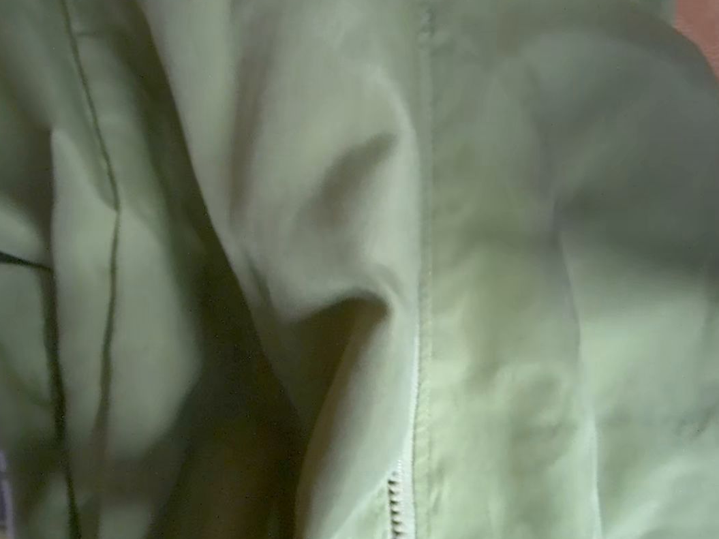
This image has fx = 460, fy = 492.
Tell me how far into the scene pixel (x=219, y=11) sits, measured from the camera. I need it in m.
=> The camera is 0.099 meters from pixel (x=219, y=11).
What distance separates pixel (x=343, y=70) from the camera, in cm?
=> I'd say 10.4 centimeters.
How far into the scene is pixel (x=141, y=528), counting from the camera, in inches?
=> The camera is 3.9 inches from pixel (x=141, y=528).
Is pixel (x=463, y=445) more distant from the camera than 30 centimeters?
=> No
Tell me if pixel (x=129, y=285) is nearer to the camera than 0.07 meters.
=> No
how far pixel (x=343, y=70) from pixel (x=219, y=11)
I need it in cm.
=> Straight line: 2.8 centimeters.
